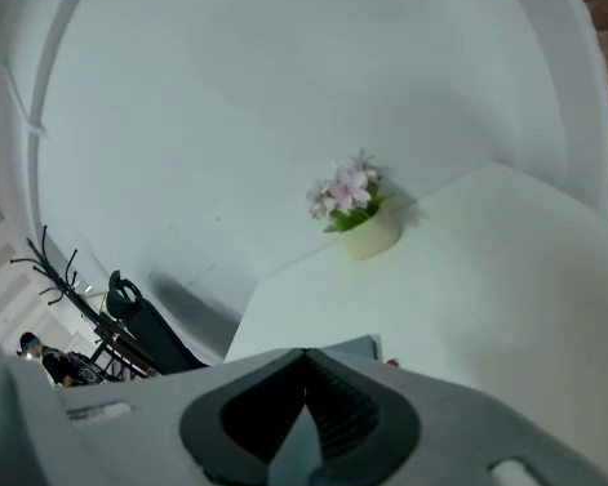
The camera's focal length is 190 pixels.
Q1. depth check: pixel (431, 93) vs pixel (258, 208), which is farther
Return JSON.
A1. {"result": "pixel (258, 208)"}

Q2. What is the distance between pixel (176, 129) and pixel (429, 102), measured point to point, in inches? Return JSON.
A2. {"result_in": 26.6}

Q3. Report the point-to-point distance between pixel (258, 208) and pixel (471, 147). Answer in inches. Return JSON.
A3. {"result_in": 24.0}

Q4. does pixel (471, 147) sit closer to the lens than pixel (176, 129) does
Return JSON.
A4. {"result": true}

